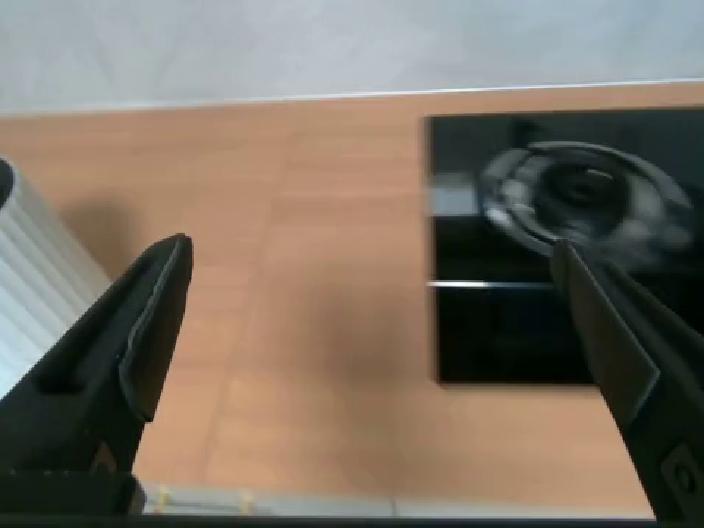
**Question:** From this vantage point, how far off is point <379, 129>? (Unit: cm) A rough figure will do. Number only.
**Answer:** 73

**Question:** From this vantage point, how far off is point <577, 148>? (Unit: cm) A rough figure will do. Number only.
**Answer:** 64

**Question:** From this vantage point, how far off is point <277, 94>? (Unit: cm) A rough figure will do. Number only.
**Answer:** 80

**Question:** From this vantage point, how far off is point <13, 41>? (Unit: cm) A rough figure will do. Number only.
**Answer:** 76

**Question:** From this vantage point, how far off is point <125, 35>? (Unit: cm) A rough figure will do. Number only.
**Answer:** 74

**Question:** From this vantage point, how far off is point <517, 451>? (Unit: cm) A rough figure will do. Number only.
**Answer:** 41

